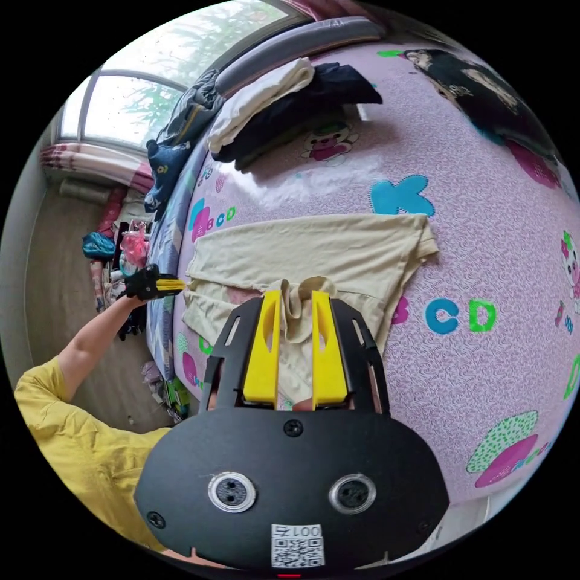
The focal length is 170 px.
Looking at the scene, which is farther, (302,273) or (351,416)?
(302,273)

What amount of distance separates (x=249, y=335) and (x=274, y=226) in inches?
10.36

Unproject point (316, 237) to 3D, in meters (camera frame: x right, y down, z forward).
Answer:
(0.036, -0.087, 0.250)

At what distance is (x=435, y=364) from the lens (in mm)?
151

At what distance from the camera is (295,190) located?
28.6cm

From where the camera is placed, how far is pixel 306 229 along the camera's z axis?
260 millimetres

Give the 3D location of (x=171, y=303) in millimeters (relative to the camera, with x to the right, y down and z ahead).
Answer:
(-511, 37, 614)

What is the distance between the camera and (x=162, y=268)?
0.634 meters

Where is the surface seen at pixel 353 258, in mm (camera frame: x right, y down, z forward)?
(81, -48, 214)

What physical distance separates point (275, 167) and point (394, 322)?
385 mm

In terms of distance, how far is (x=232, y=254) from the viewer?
1.212ft

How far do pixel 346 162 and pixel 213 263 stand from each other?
0.382 metres

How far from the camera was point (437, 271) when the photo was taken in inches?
6.25

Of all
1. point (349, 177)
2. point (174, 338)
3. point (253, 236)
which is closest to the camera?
point (349, 177)

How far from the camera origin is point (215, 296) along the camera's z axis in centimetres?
40.8

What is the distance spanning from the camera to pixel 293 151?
294 mm

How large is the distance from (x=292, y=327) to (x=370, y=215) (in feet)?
0.630

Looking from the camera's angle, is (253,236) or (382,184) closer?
(382,184)

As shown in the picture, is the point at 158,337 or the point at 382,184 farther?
the point at 158,337

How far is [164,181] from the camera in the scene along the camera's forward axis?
2.202 feet

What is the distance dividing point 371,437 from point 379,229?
0.222 metres

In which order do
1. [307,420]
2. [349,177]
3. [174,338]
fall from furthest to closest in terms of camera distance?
[174,338] → [349,177] → [307,420]
